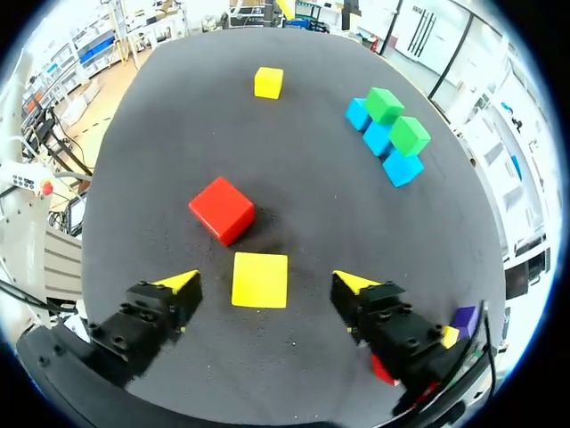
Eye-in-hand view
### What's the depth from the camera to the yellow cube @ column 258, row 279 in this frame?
9.3 centimetres

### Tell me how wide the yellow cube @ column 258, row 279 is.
2.9 centimetres

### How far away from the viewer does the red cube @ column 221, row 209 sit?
10.9 centimetres

